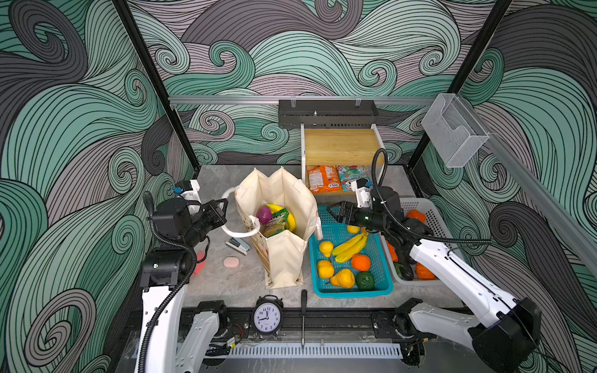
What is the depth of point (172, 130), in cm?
105.6
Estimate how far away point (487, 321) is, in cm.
40.8
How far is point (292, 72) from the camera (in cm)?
89.3
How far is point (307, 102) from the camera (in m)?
0.955
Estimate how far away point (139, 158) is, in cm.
83.0
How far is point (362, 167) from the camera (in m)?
0.970
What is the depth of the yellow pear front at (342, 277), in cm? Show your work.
Physical span ≈ 8.2 cm
Edges: (331, 275), (354, 279)
Apparent span = √((354 − 331)² + (279 − 275)²) = 23 px
Focal length ≈ 230 px
Distance = focal length × physical span / apparent span = 230 × 8.2 / 23 = 82.0 cm
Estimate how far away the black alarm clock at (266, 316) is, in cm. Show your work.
Physical span ≈ 9.6 cm
Edges: (252, 314), (281, 317)
Apparent span = √((281 − 252)² + (317 − 314)²) = 29 px
Distance = focal length × physical span / apparent span = 230 × 9.6 / 29 = 76.1 cm
